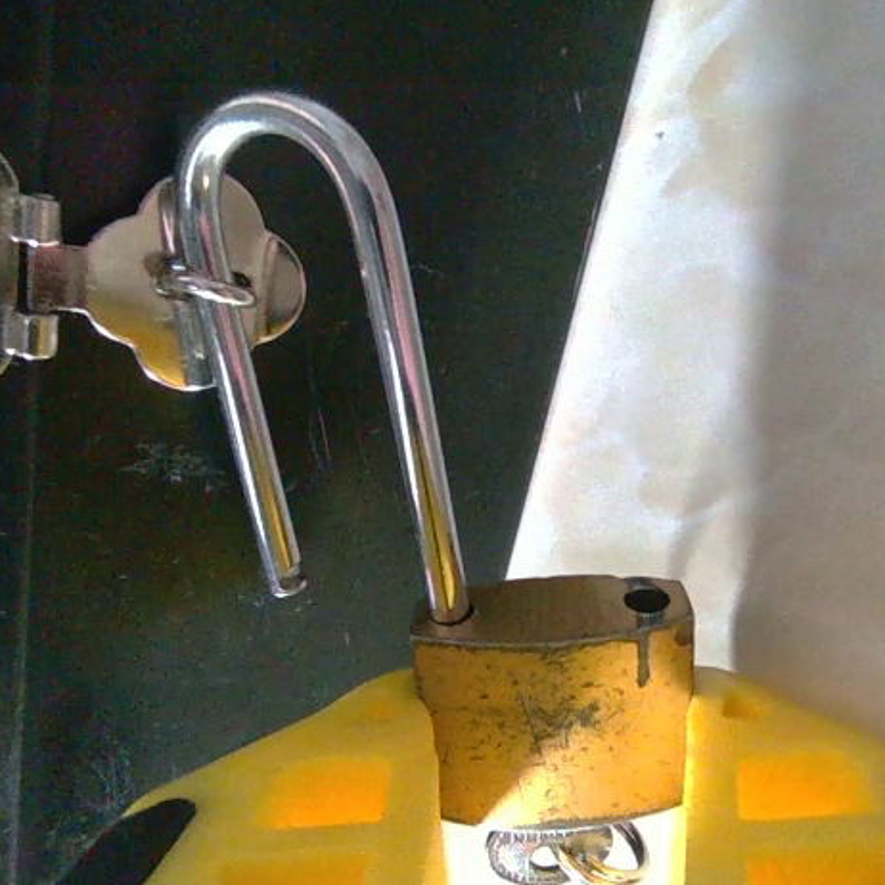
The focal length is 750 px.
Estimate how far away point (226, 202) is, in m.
0.092
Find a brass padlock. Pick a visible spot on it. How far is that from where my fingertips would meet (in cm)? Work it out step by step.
Where the fingertips would meet: pixel (543, 709), depth ~ 9.4 cm
Brass padlock: pixel (556, 694), depth ~ 7.9 cm
Ahead = object depth - fingertip depth = 7.9 - 9.4 = -1.5 cm
Right of the fingertips ~ 0.1 cm
Down from the fingertips ~ -0.7 cm
Total distance = sqrt(ahead**2 + right**2 + down**2) = sqrt((-1.5)**2 + 0.1**2 + (-0.7)**2) = 1.7 cm
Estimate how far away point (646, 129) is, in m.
0.104
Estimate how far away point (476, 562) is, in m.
0.128
